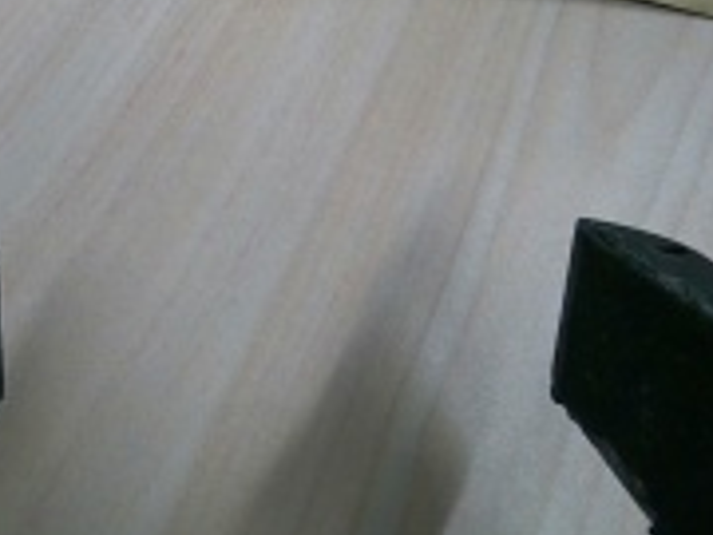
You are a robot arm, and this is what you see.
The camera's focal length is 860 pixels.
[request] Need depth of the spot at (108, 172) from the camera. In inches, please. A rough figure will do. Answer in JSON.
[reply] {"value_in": 5}
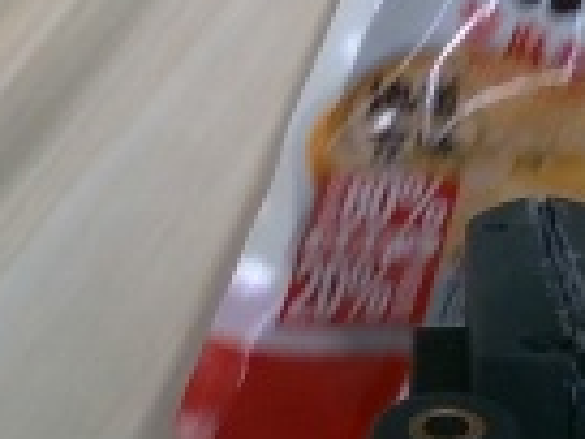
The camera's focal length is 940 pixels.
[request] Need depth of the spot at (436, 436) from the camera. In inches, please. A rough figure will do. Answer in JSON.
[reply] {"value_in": 3}
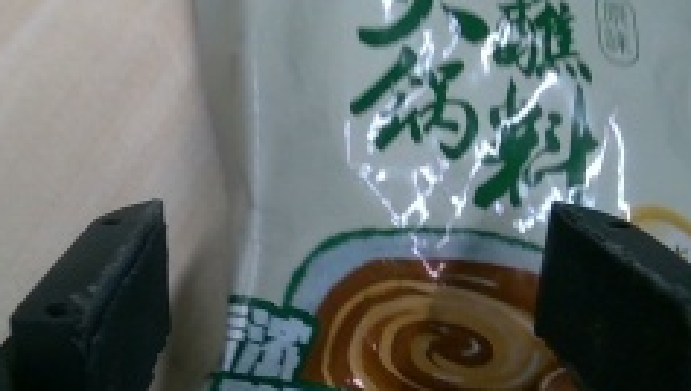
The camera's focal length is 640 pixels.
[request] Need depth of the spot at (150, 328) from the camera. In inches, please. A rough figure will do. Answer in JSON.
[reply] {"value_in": 3}
